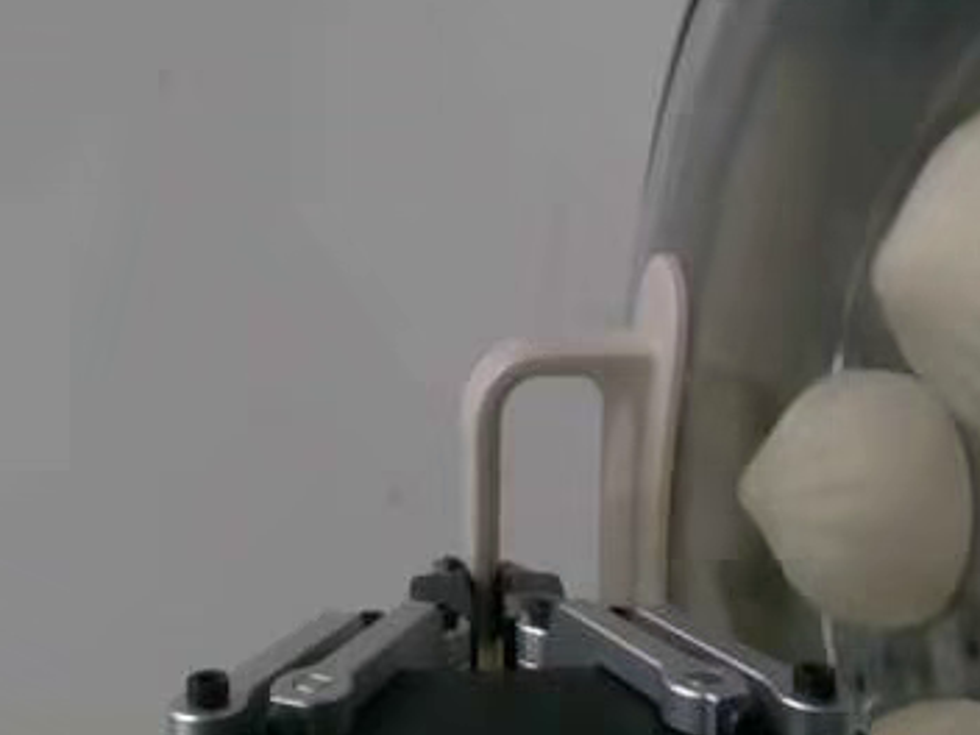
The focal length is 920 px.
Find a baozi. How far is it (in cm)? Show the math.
Location: (856, 477)
Edges: (779, 558), (959, 446)
Size in pixels = √((959 - 779)² + (558 - 446)²) = 212 px
Actual size ≈ 6.1 cm
Distance = focal length · actual size / size in pixels = 920 · 6.1 / 212 = 26.5 cm
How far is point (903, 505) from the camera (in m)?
0.27
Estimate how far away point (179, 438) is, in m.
0.51
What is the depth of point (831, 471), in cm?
27.1
